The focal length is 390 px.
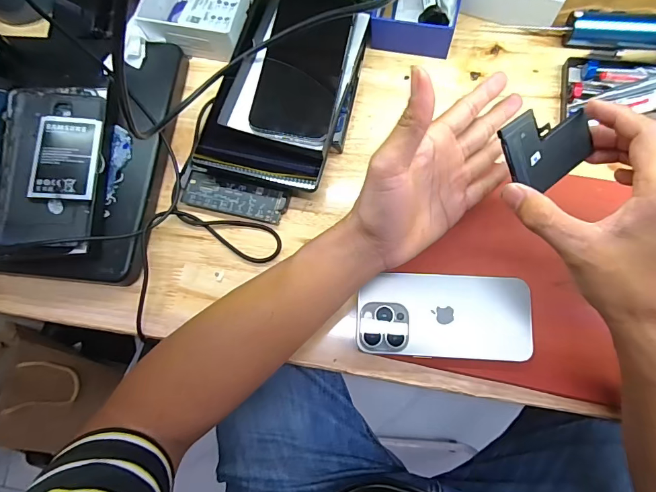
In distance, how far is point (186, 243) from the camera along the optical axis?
15.13 inches

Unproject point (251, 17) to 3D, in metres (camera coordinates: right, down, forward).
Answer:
(-0.080, -0.241, 0.415)

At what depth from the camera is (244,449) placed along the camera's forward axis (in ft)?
1.497

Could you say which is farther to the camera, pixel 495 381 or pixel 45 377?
pixel 45 377

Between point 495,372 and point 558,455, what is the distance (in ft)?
0.750

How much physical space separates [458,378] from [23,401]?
0.725 metres

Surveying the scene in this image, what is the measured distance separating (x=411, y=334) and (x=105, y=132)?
1.115 ft

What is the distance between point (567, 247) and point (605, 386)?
145 millimetres

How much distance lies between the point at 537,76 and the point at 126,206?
42.8 centimetres

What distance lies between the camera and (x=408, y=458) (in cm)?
99.5

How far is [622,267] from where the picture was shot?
8.87 inches

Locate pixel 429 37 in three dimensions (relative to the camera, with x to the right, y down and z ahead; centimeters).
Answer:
(10.4, -21.2, 39.3)

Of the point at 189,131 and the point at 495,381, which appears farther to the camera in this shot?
the point at 189,131

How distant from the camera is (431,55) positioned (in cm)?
40.2

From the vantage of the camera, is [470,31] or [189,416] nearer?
[189,416]

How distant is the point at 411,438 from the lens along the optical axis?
3.275 ft

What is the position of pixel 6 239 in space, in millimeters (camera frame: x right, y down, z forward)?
(-271, -5, 342)

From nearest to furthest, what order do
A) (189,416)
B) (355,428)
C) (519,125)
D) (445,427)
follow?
(519,125) → (189,416) → (355,428) → (445,427)

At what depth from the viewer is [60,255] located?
363 mm

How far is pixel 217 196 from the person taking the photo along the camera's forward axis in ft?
1.257

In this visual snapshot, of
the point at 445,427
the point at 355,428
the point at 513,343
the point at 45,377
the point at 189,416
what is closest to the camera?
the point at 189,416

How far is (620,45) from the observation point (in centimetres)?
37.7

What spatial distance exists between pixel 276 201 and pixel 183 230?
95mm
